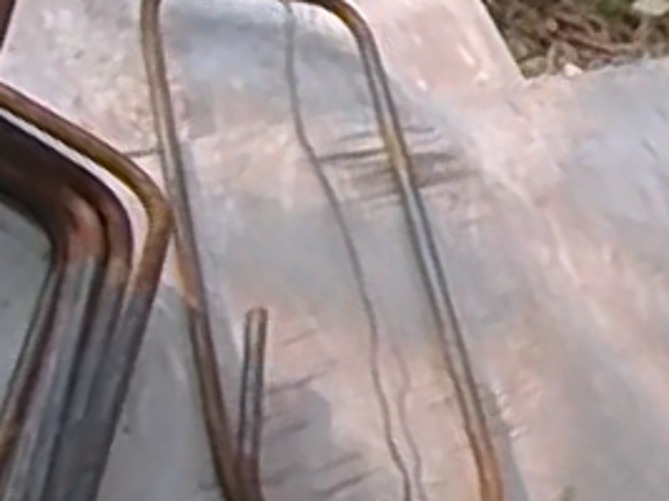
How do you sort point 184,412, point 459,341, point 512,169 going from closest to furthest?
point 184,412 → point 459,341 → point 512,169

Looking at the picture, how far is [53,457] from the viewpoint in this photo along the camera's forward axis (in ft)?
1.353

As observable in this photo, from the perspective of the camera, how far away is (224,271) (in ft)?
1.772

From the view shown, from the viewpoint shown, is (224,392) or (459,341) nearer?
(224,392)

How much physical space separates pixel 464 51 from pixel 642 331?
153 millimetres

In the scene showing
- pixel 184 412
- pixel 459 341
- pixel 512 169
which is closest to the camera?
pixel 184 412

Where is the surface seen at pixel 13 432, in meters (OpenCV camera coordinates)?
(-0.103, 0.059, 0.460)

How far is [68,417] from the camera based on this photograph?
41.9 cm

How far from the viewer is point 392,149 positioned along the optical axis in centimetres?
61.0

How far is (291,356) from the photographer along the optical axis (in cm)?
54.5

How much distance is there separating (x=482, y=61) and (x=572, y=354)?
0.152 meters

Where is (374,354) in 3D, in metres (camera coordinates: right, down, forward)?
(0.015, 0.040, 0.563)

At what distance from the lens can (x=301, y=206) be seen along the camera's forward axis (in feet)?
1.888

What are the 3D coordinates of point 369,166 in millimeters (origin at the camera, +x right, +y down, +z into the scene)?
(14, -35, 600)

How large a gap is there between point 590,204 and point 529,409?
114 mm

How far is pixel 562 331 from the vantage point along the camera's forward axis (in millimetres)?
622

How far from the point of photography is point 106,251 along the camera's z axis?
0.468 meters

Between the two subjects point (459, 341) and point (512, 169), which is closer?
point (459, 341)

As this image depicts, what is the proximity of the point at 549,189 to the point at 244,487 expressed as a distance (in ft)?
0.746

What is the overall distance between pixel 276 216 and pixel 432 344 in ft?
0.264

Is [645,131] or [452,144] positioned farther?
[645,131]

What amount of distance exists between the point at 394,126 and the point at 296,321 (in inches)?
4.26

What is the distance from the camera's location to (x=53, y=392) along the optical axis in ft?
1.453
